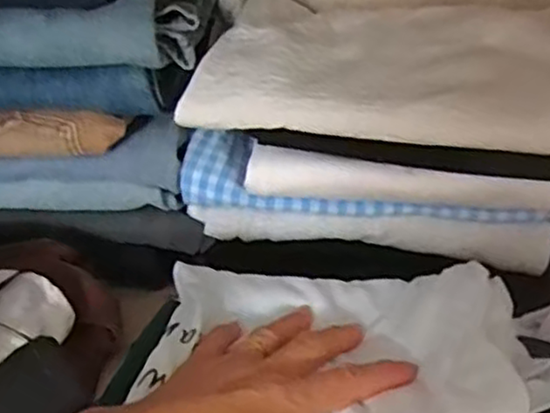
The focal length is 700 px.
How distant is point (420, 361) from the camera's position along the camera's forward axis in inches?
16.06

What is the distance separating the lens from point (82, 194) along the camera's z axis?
545 mm

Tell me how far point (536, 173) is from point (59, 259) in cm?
35.0

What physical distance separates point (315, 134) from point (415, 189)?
3.27 inches

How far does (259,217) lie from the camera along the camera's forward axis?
0.545 meters

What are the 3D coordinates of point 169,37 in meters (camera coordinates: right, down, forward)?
(-0.080, -0.127, 0.520)

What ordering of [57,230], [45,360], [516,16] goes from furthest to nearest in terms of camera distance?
[516,16] → [57,230] → [45,360]

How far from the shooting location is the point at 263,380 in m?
0.363

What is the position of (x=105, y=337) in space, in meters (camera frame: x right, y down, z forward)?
(-0.120, 0.092, 0.482)

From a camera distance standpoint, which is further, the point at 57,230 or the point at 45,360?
the point at 57,230

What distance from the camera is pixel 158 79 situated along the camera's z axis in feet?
1.732

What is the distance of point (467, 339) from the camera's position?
0.399 metres

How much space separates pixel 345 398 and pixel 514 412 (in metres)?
0.082

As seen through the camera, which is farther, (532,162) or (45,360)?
(532,162)

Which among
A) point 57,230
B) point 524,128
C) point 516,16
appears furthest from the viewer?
point 516,16

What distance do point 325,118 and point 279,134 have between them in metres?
0.037

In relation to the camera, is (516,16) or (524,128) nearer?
(524,128)

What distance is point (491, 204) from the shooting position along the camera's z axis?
1.713 ft

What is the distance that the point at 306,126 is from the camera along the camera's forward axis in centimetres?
50.4

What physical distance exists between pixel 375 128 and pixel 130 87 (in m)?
0.180

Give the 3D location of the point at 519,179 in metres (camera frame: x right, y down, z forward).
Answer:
(0.167, -0.019, 0.503)

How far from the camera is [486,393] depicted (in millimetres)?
347

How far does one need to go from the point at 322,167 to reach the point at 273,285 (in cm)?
9.6
